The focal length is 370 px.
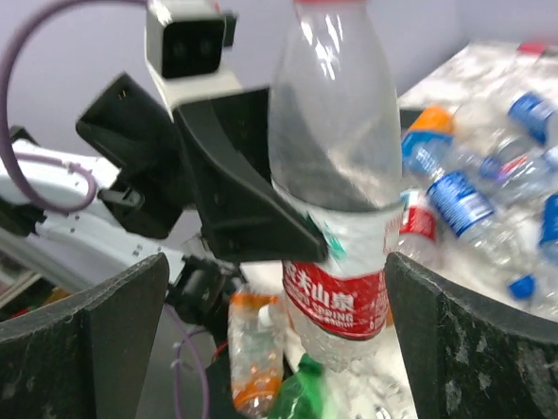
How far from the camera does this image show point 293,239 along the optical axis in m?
0.190

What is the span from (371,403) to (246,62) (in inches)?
24.31

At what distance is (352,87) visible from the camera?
0.142 meters

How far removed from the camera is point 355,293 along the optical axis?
7.39 inches

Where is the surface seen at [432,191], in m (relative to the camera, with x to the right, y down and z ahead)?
(0.206, -0.024, 0.490)

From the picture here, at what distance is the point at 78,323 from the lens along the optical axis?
8.8cm

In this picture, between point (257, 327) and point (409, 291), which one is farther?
point (257, 327)

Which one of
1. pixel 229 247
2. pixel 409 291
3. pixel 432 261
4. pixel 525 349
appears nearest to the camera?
pixel 525 349

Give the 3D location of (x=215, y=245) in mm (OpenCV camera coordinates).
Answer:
(-39, 22, 230)

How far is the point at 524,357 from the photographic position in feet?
0.194

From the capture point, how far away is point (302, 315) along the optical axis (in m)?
0.227

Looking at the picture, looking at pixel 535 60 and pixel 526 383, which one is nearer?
pixel 526 383

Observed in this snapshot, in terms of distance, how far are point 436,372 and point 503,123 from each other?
0.603m

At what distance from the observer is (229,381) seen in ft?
1.779

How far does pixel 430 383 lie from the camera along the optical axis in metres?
0.100

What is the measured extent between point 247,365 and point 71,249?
1.537 ft

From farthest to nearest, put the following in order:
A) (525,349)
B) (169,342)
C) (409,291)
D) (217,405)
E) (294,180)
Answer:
1. (169,342)
2. (217,405)
3. (294,180)
4. (409,291)
5. (525,349)

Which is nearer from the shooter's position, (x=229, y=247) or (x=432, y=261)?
(x=229, y=247)

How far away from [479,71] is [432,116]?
0.234 metres

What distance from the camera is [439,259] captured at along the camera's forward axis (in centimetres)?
51.4

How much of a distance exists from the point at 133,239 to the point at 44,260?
33.6cm

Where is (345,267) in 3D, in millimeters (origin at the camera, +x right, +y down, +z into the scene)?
(32, 28, 179)

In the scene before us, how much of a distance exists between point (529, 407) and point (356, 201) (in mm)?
108
